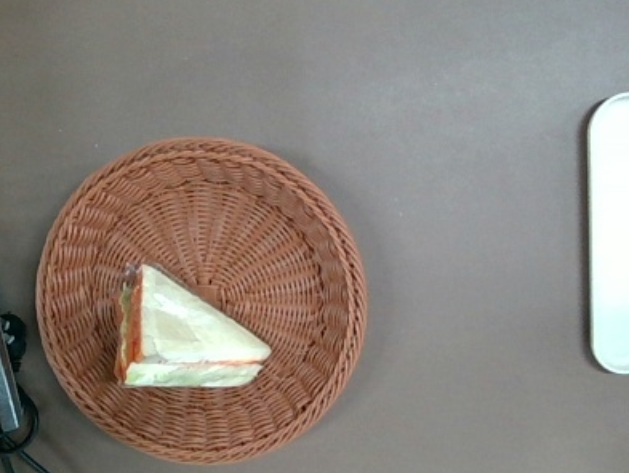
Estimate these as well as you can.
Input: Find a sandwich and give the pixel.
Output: column 184, row 335
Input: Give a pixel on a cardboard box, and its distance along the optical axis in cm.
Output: can't see any cardboard box
